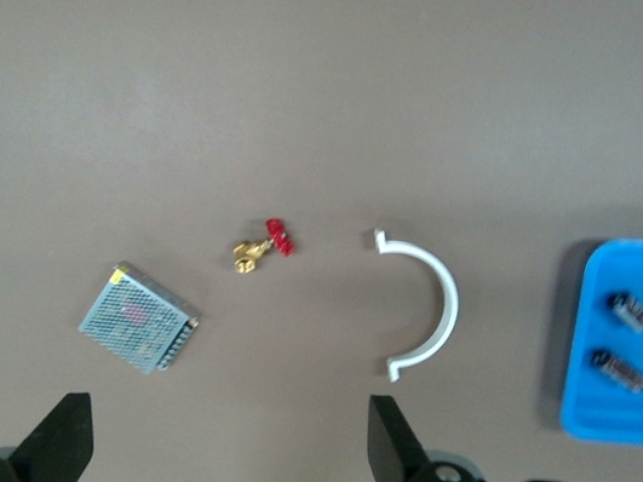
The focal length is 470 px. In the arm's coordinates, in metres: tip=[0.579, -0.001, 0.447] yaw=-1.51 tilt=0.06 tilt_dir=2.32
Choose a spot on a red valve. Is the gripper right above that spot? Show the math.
Red valve: pixel (277, 235)
Where the gripper would land: (267, 250)
Error right in the image ≈ 0.013 m
Error up in the image ≈ 0.021 m
Image right, in the arm's axes = (cos(yaw), sin(yaw)) = (cos(-1.51), sin(-1.51)) = (0.061, -0.998)
Image up, in the arm's axes = (-sin(yaw), cos(yaw)) = (0.998, 0.061)
Move = error right × image right + error up × image up = 0.013 × (0.061, -0.998) + 0.021 × (0.998, 0.061) = (0.022, -0.012) m
New position = tip + move = (0.579, -0.001) + (0.022, -0.012) = (0.601, -0.013) m
Distance to move = √(0.022² + (-0.012)²) = 0.025 m
Lined up (within 0.02 m)? 0.025 ≥ 0.02, so no
